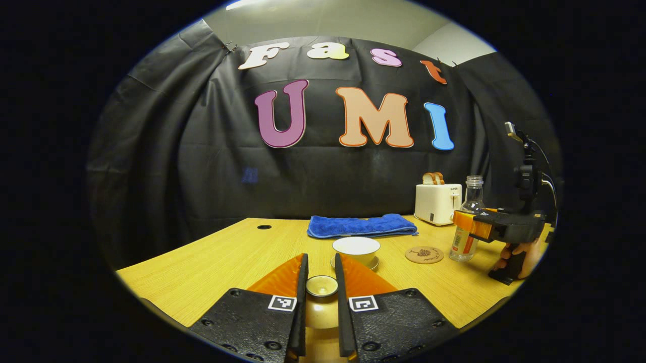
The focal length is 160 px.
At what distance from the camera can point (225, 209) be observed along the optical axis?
0.63 metres

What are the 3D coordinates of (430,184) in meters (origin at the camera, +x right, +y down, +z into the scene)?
(0.417, -0.003, 0.519)

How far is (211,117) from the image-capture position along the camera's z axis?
57.1cm

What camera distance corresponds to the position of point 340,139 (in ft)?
1.97

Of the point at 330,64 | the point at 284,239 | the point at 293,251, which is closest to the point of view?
the point at 293,251

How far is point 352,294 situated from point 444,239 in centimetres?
41.2

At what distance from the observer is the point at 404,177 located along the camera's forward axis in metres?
0.62

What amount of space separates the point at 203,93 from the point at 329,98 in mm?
662

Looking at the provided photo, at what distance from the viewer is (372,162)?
0.62m

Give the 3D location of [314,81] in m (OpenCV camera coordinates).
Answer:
(-0.034, -0.540, 0.598)

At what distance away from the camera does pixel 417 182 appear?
62.1 centimetres

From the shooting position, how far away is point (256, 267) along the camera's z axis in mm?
251

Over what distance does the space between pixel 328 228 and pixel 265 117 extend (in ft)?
1.82

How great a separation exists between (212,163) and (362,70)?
0.87m

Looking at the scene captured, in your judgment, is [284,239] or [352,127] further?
[352,127]

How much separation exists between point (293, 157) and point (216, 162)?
1.184ft

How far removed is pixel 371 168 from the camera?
0.62 metres

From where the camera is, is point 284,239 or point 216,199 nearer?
point 284,239

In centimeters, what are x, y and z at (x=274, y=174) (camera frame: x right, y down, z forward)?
(-19.7, -4.9, 64.3)

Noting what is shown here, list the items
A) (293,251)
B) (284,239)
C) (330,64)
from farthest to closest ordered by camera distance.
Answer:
(330,64) → (284,239) → (293,251)

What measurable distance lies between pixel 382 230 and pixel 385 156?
1.179 feet

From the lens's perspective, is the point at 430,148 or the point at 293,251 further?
the point at 430,148

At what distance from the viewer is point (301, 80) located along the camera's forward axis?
47.9 cm
